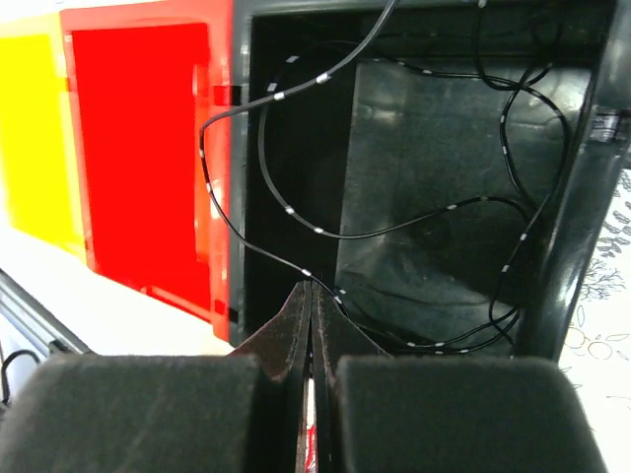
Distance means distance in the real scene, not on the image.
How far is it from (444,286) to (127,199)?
0.19 m

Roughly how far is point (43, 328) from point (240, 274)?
1.671 ft

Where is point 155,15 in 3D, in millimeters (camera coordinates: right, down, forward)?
(-65, -91, 154)

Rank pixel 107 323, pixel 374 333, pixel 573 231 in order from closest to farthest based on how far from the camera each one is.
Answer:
pixel 573 231 → pixel 374 333 → pixel 107 323

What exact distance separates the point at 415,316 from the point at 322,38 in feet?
0.45

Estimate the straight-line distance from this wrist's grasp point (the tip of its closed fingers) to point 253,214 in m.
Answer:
0.04

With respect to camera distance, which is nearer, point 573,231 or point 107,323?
point 573,231

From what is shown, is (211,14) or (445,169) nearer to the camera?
(211,14)

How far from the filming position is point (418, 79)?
175mm

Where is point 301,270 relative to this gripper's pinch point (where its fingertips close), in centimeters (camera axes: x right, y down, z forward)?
(-0.6, -0.5, 4.0)

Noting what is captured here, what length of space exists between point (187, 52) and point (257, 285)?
0.551 feet

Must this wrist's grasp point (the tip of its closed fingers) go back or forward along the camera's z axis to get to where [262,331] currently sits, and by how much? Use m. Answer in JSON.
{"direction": "back", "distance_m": 0.056}

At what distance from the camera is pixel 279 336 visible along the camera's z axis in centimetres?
9.0

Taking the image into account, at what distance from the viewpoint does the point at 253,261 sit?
0.16m

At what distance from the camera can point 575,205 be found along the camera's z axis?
0.09m

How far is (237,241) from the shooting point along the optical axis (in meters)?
0.15

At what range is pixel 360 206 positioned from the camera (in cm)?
20.6

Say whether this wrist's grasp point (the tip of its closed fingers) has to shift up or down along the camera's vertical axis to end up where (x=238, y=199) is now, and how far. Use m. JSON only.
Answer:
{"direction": "up", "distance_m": 0.035}

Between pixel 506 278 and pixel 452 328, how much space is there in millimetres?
37

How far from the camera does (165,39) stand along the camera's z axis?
0.539ft

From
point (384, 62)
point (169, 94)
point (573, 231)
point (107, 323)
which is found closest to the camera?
point (573, 231)

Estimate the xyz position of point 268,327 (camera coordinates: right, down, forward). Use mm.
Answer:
(-12, 21, 95)

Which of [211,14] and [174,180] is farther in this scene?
[174,180]

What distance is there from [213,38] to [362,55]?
7.8 centimetres

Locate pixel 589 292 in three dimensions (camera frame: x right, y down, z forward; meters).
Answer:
(0.114, 0.021, 0.160)

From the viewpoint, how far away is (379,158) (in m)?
0.20

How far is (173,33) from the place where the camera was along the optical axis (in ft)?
0.51
